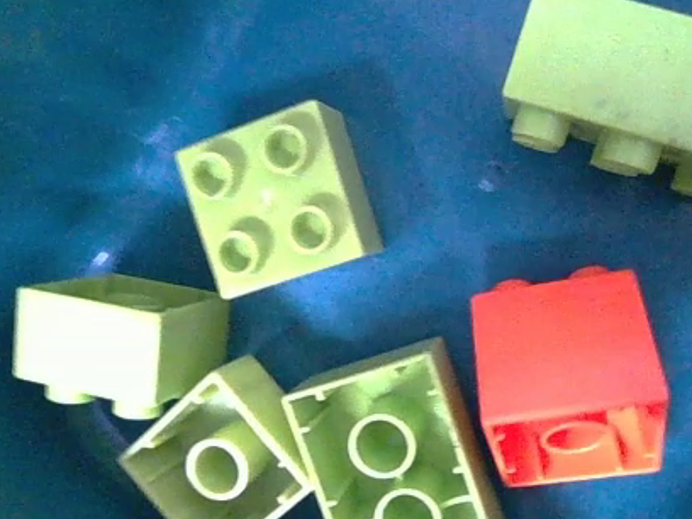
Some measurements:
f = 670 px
[request] is the orange lego at [572, 387] over 0.07 meters wide
Reply YES or NO.
[reply] NO
[request] what depth is the orange lego at [572, 387] at
Tell me briefly.
[reply] The orange lego at [572, 387] has a depth from the camera of 0.117 meters.
[request] Let me know the depth of the green brick at [275, 185]. Tell me briefly.
[reply] The distance from the camera to the green brick at [275, 185] is 0.131 meters.
